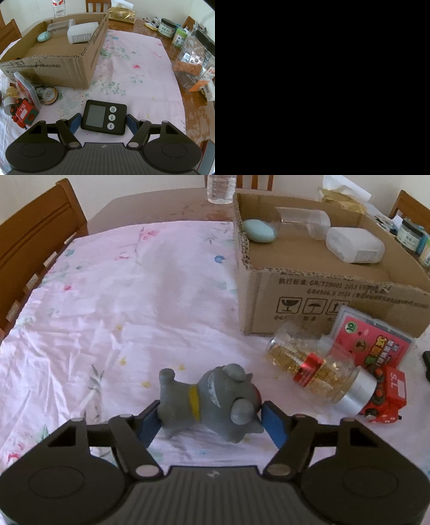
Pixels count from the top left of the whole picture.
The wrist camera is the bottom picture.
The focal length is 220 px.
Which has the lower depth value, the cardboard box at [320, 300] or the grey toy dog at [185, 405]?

The grey toy dog.

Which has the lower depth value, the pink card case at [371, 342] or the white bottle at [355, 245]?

The pink card case.

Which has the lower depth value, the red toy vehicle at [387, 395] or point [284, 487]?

Point [284, 487].

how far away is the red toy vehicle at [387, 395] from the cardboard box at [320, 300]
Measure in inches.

4.0 inches.

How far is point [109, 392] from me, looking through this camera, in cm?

17.4 centimetres.

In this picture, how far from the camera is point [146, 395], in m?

0.175 metres.

